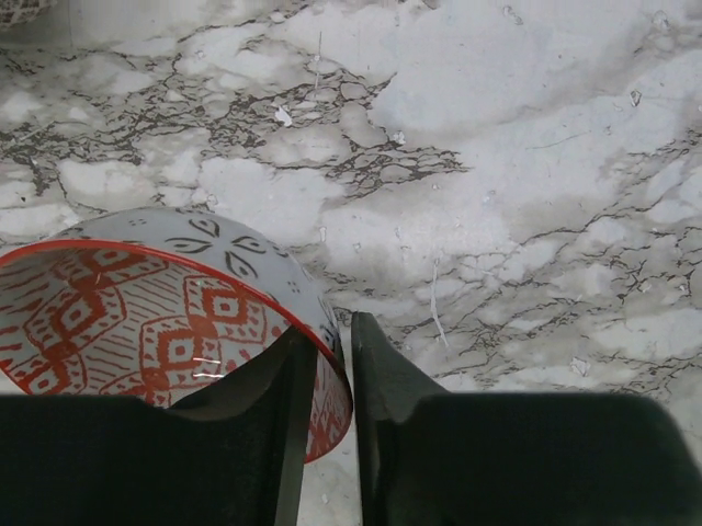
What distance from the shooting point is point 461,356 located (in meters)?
0.210

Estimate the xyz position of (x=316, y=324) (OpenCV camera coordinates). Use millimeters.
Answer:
(-11, 16, 121)

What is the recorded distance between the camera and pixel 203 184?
0.636 ft

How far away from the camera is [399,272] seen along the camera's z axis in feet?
0.677

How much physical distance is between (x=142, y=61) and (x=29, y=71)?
0.047 m

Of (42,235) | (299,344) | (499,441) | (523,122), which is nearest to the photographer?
(499,441)

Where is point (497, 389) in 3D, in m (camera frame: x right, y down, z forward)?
(0.071, 0.060, 0.213)

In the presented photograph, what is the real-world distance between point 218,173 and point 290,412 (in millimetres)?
139

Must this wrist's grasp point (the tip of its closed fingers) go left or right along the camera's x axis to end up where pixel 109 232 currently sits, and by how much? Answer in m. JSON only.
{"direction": "left", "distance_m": 0.056}

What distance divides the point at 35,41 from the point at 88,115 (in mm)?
38

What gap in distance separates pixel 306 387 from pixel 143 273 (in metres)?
0.087

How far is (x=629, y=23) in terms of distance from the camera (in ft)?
0.741

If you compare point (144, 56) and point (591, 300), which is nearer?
point (144, 56)

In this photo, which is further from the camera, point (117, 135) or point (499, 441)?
point (117, 135)

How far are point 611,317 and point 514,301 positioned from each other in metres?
0.055

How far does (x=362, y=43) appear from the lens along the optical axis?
0.205m

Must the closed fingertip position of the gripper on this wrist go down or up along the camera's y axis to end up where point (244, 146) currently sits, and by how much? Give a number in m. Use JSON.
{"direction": "up", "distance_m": 0.075}

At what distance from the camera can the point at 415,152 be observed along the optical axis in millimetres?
208

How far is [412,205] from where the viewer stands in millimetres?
208

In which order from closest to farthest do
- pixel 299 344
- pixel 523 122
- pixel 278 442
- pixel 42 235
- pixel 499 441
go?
pixel 499 441 → pixel 278 442 → pixel 299 344 → pixel 42 235 → pixel 523 122

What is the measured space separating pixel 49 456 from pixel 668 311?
273mm

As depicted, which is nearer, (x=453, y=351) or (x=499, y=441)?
(x=499, y=441)

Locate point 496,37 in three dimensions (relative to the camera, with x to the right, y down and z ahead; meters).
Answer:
(0.071, -0.117, 0.215)

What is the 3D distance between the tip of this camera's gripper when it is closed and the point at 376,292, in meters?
0.059

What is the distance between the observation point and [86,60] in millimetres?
187

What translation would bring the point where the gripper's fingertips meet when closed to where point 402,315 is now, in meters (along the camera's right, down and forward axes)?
(0.030, 0.004, 0.057)

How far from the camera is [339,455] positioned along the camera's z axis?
7.93 inches
